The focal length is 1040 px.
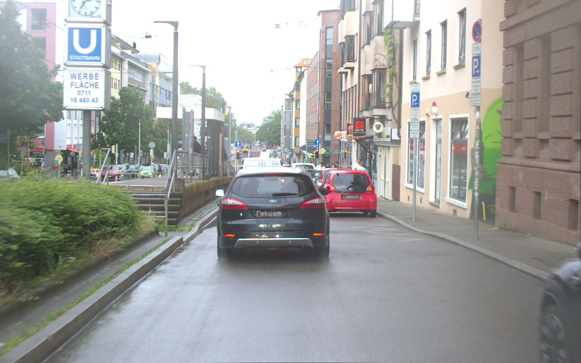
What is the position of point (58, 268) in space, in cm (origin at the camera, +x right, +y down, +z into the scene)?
(-274, 107, 1236)

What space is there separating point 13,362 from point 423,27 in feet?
111

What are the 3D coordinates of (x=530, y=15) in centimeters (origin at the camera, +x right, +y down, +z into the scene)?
(518, -345, 2214)

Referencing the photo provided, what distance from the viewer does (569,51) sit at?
19635 mm

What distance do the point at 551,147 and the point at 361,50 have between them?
1796 inches

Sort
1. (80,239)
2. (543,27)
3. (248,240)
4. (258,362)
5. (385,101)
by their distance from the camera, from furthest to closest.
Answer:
1. (385,101)
2. (543,27)
3. (248,240)
4. (80,239)
5. (258,362)

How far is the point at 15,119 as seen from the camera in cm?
6914

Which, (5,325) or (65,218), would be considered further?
(65,218)

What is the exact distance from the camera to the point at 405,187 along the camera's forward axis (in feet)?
145

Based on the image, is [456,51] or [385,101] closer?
[456,51]

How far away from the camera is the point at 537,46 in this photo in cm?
2180

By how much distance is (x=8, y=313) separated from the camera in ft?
28.6

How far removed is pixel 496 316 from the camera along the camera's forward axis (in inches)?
418

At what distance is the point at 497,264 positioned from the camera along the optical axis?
15.7 metres

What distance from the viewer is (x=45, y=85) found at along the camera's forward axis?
219 feet

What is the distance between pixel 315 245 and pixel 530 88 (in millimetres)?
9616

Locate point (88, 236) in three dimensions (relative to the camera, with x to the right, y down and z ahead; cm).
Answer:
(-269, 79, 1398)

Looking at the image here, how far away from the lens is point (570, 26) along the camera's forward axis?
63.7 ft

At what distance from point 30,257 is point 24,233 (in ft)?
2.84

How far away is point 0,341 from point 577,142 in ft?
43.2

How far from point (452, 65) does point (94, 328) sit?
1002 inches

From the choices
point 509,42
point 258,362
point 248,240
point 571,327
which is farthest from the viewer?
point 509,42
